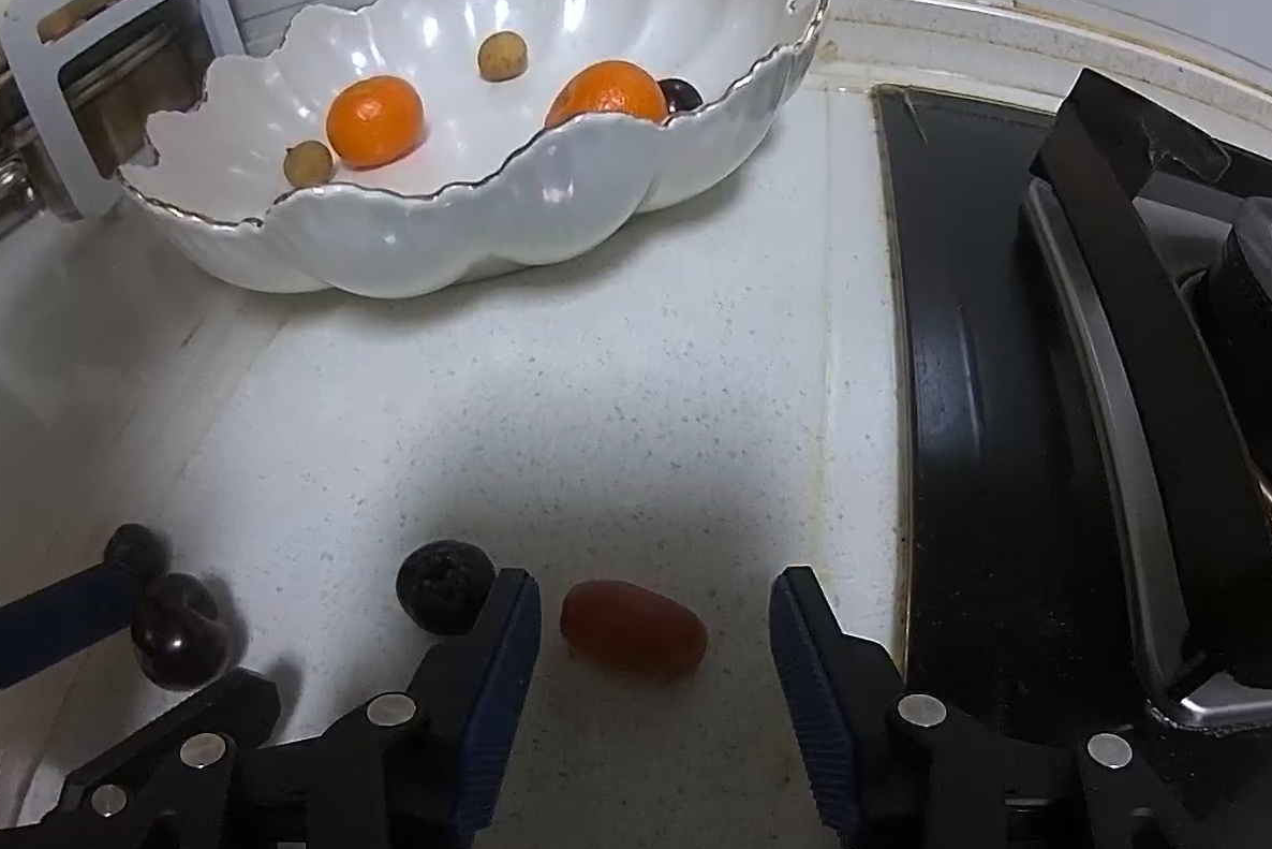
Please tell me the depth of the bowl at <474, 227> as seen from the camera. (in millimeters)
153 millimetres
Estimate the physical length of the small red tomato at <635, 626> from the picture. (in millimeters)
30 millimetres
